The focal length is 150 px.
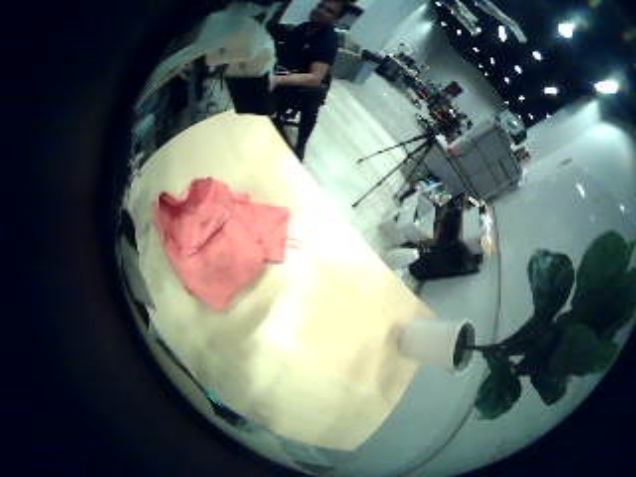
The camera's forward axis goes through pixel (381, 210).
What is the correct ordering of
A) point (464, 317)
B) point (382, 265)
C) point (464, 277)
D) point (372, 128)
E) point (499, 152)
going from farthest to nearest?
point (372, 128) > point (499, 152) > point (464, 277) > point (464, 317) > point (382, 265)

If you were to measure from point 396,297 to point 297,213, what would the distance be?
436 millimetres

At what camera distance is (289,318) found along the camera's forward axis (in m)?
0.274

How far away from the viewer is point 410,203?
1445 mm

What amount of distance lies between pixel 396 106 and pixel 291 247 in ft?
13.701

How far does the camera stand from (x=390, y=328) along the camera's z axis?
420 mm

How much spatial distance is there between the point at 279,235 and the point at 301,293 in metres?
0.158

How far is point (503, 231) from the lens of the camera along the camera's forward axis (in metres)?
1.169

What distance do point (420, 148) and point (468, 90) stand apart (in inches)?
275.13

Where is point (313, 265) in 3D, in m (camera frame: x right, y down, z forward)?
(-0.188, 0.151, 0.371)

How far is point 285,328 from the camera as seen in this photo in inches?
10.09

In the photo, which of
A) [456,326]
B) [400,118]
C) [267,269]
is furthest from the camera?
[400,118]

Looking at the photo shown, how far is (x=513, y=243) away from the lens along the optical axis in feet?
3.210

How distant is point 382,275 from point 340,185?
3.697ft

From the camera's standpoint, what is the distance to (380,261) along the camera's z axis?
0.512 metres

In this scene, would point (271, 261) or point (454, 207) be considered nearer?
point (271, 261)

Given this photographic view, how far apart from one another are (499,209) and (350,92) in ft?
10.125

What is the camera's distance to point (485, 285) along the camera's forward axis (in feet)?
3.030

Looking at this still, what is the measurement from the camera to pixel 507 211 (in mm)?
1309

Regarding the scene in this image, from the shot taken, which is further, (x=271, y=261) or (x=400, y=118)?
(x=400, y=118)

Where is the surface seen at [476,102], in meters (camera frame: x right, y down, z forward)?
(4.156, -4.754, 4.924)

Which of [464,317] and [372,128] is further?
[372,128]

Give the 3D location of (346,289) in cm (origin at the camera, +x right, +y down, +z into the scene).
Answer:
(-10.2, 23.2, 39.9)
